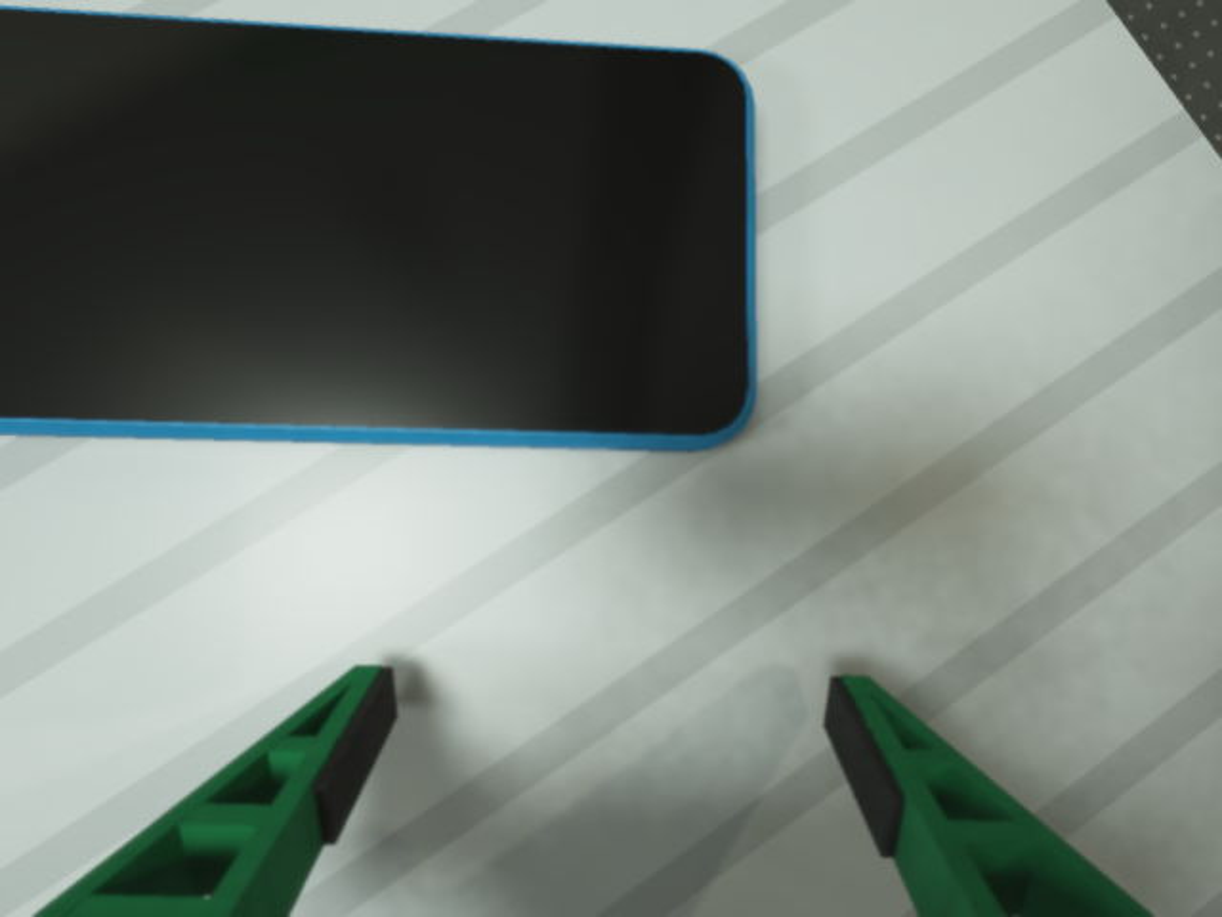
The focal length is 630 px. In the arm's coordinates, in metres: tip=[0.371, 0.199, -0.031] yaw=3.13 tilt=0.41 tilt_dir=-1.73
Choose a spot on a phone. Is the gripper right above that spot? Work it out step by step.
Phone: pixel (371, 235)
Where the gripper would land: (607, 684)
Error right in the picture: about -0.041 m
Error up in the picture: about 0.074 m
Picture right, in the arm's axes = (cos(yaw), sin(yaw)) = (cos(3.13), sin(3.13)) = (-1.000, 0.012)
Picture up, in the arm's axes = (-sin(yaw), cos(yaw)) = (-0.012, -1.000)
Move = error right * picture right + error up * picture up = -0.041 * (-1.000, 0.012) + 0.074 * (-0.012, -1.000) = (0.040, -0.074) m
Goal = tip + move = (0.371, 0.199) + (0.040, -0.074) = (0.411, 0.125) m
Length of the move = sqrt(0.040^2 + (-0.074)^2) = 0.084 m
Lined up (within 0.02 m)? 0.084 >= 0.02, so no
